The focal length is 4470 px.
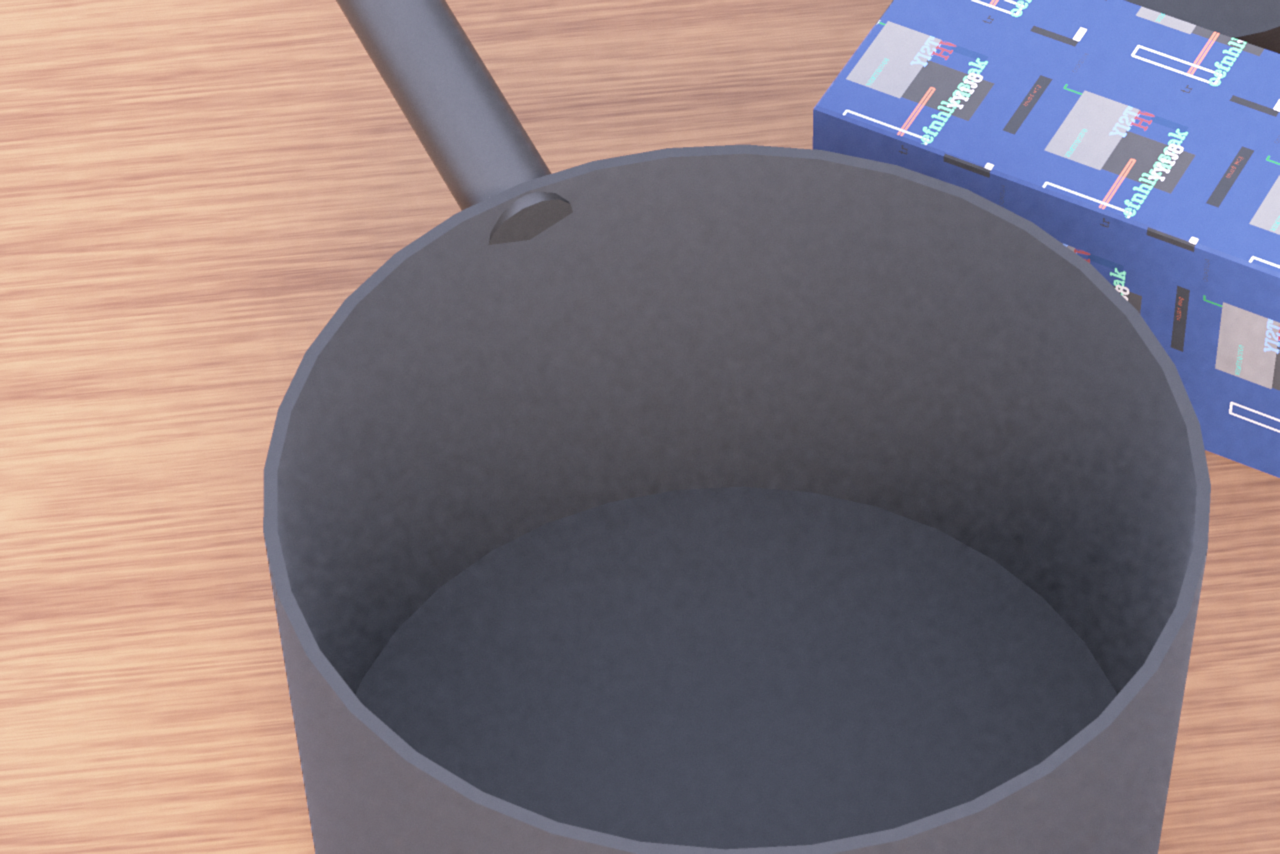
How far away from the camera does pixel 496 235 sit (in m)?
1.004

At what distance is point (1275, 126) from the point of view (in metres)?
1.077

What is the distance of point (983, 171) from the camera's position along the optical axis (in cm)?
107.0

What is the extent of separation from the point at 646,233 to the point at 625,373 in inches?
1.77

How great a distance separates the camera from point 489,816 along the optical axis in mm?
890

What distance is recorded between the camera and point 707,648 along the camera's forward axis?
105.6 cm

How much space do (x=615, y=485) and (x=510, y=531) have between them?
0.093 feet

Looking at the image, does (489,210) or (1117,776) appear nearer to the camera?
(1117,776)

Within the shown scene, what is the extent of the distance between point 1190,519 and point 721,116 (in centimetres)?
27.0

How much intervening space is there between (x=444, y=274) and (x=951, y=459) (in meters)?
0.137

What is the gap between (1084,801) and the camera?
91.3cm

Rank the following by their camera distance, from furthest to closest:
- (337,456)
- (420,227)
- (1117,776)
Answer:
1. (420,227)
2. (337,456)
3. (1117,776)

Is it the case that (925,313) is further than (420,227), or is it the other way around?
(420,227)

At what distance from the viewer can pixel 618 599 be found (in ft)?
3.499

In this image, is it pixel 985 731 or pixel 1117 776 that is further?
pixel 985 731

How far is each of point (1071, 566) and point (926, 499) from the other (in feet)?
0.150

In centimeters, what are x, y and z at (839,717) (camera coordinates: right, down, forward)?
(4.6, 6.8, 104.2)

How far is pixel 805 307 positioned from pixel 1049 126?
8.3cm

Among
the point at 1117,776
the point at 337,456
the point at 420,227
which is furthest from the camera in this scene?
the point at 420,227

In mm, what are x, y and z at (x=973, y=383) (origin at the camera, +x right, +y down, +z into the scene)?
(77, -10, 1036)

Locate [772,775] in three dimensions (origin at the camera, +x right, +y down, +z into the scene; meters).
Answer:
(0.031, 0.080, 1.031)

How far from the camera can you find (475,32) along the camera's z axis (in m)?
1.204

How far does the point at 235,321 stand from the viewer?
3.723 feet
